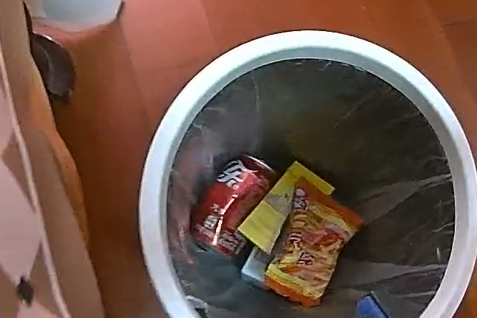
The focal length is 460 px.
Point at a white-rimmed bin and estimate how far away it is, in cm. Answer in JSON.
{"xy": [460, 180], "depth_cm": 29.1}
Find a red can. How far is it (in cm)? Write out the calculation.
Position in the image: (231, 205)
Edge pixels: (210, 248), (252, 157)
Size in the image = √((252 − 210)² + (248 − 157)²) = 100 px
Real size ≈ 10.9 cm
Depth = focal length × real size ÷ size in the image = 460 × 10.9 ÷ 100 = 50.1 cm
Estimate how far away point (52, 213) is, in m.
0.247
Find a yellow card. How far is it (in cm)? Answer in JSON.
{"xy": [276, 205], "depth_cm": 47.6}
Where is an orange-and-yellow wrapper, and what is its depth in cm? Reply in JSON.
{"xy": [308, 249], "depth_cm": 43.8}
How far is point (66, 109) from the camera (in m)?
0.583
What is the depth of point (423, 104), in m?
0.302
